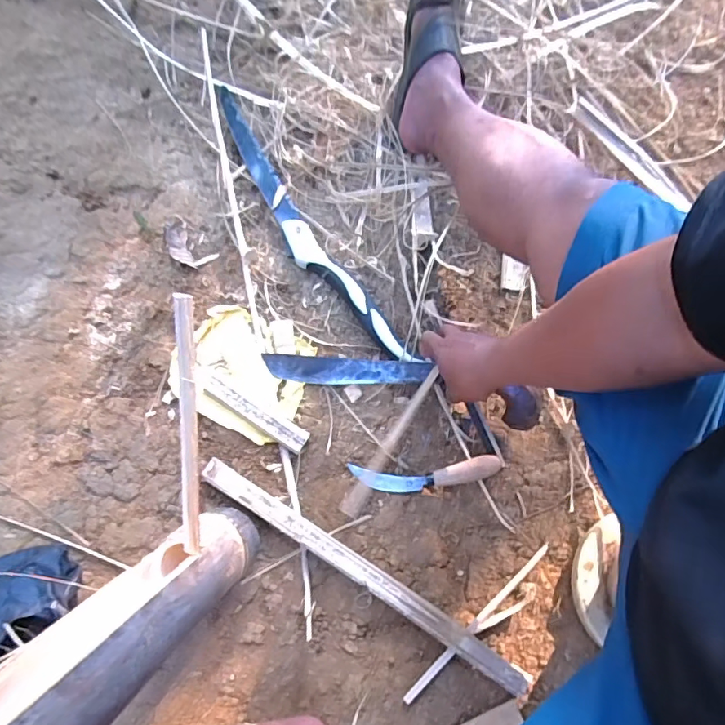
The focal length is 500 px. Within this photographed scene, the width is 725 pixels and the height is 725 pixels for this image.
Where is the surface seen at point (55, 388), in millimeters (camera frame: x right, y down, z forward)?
(-441, 39, 724)

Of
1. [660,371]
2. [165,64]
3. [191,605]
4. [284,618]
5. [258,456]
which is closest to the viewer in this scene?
[660,371]

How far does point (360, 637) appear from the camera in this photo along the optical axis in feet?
2.036

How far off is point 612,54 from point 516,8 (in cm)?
17.7

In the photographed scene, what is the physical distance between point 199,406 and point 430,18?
2.157 feet

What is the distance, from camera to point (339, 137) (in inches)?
33.43

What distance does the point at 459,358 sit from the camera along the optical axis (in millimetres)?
557

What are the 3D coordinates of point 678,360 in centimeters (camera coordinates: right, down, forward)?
(21.5, -0.1, 33.4)

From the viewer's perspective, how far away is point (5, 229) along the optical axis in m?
0.805

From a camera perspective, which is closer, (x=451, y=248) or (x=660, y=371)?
(x=660, y=371)

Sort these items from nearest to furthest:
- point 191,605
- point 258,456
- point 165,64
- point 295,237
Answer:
point 191,605 < point 258,456 < point 295,237 < point 165,64

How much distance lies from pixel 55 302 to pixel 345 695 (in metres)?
0.687

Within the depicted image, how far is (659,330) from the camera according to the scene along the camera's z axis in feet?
1.078

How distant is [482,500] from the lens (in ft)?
2.188

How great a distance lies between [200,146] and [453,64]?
418 millimetres

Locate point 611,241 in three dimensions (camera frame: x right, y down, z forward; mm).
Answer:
(232, -111, 464)

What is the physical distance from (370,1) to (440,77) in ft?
0.878

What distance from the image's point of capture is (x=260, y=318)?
2.450ft

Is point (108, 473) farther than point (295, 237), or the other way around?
point (295, 237)

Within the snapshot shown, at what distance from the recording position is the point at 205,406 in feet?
2.292

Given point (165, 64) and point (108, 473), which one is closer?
point (108, 473)

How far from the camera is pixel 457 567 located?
0.641 m

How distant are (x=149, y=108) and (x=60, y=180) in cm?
19.0
